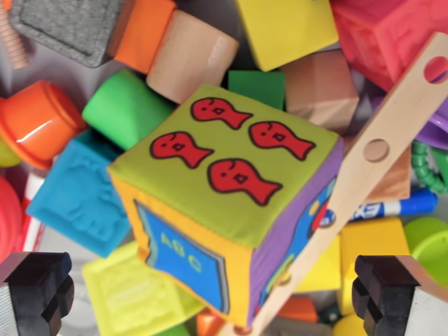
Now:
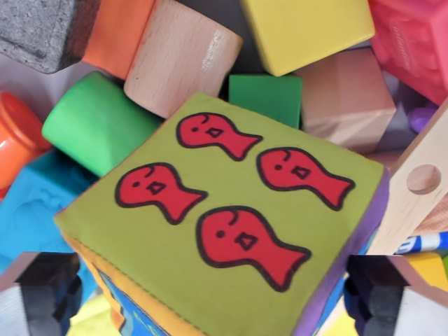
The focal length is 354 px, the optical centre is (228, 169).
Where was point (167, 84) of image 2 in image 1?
[181, 77]
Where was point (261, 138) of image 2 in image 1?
[252, 114]
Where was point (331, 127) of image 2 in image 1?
[309, 112]
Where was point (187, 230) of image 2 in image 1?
[201, 172]
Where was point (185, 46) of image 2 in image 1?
[195, 48]
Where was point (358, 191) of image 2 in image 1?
[317, 150]
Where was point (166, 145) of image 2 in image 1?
[184, 119]
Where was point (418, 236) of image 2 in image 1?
[381, 203]
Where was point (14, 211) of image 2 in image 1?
[62, 174]
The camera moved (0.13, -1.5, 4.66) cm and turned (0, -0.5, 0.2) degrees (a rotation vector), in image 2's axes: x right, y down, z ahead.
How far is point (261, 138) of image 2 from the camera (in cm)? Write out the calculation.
In image 1: (252, 114)
Lens distortion: small
Without the rotation = (252, 114) rotated by (0, 0.5, -0.2) degrees = (255, 114)
Parallax in y = 114 − 138 = -24 px
Pixels from centre = 114 − 169 = -55 px
Depth = (focal length × move down − pixels from centre × move ahead) / parallax = (354 × (-1.5) − (-55) × 4.66) / (-24) = (-531 − (-256.3)) / (-24) = -274.7 / (-24) = 11.4 cm
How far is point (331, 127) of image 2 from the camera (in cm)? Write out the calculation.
In image 1: (309, 112)
Lens distortion: small
Without the rotation = (309, 112) rotated by (0, 0.5, -0.2) degrees = (312, 112)
Parallax in x = 312 − 331 = -19 px
Pixels from centre = 312 − 228 = 84 px
Depth = (focal length × move right − pixels from centre × move ahead) / parallax = (354 × 0.13 − 84 × 4.66) / (-19) = (46.02 − 391.44) / (-19) = -345.42 / (-19) = 18.2 cm
